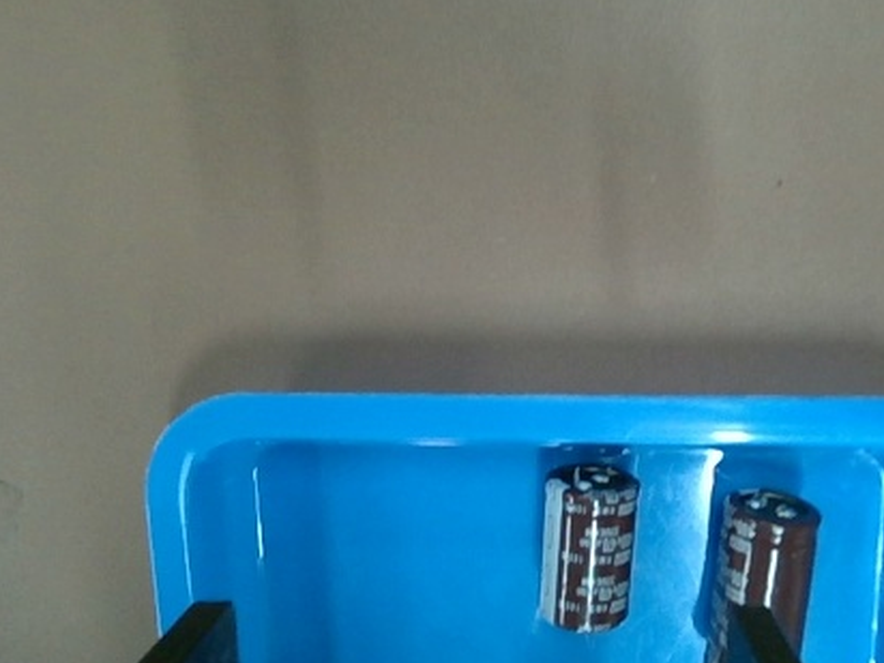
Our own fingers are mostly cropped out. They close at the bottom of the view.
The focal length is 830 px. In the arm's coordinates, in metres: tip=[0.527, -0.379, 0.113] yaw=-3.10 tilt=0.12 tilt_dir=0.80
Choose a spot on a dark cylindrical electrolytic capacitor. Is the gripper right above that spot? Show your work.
Dark cylindrical electrolytic capacitor: at (593, 498)
Spot straight below the gripper: (533, 460)
Error right in the picture ≈ 0.021 m
Error up in the picture ≈ -0.003 m
Picture right, in the arm's axes = (cos(yaw), sin(yaw)) = (cos(-3.10), sin(-3.10)) = (-0.999, -0.042)
Picture up, in the arm's axes = (-sin(yaw), cos(yaw)) = (0.042, -0.999)
Move = error right × picture right + error up × picture up = 0.021 × (-0.999, -0.042) + (-0.003) × (0.042, -0.999) = (-0.021, 0.002) m
Goal = tip + move = (0.527, -0.379) + (-0.021, 0.002) = (0.506, -0.377) m
Distance to move = √((-0.021)² + 0.002²) = 0.021 m
Lined up (within 0.02 m)? 0.021 ≥ 0.02, so no
